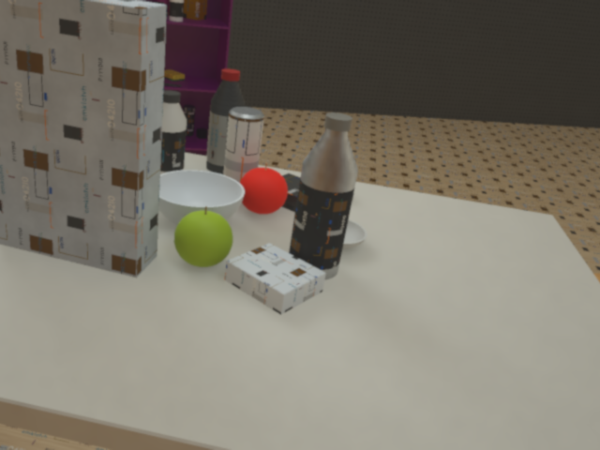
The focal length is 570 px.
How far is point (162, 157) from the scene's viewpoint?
89.5 centimetres

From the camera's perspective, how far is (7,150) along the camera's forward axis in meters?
0.61

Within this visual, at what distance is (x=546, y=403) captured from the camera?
0.56 metres

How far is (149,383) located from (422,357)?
27.5 cm

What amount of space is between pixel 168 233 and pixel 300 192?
19.9 cm

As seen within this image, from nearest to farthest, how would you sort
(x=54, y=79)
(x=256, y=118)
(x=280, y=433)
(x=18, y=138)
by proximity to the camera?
(x=280, y=433) → (x=54, y=79) → (x=18, y=138) → (x=256, y=118)

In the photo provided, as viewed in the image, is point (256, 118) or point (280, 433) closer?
point (280, 433)

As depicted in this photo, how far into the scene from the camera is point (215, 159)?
0.96m

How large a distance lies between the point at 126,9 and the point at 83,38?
0.06 m

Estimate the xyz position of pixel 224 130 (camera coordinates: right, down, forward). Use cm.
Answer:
(-12.5, -15.6, 93.9)

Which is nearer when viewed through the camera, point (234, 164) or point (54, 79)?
point (54, 79)

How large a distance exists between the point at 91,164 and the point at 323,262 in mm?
289

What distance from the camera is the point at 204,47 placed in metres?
2.47

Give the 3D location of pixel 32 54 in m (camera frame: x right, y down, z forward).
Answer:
(-0.269, -0.172, 0.559)

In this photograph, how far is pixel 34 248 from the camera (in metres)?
0.66

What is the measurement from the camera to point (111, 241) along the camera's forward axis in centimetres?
63.1

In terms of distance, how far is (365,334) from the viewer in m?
0.61
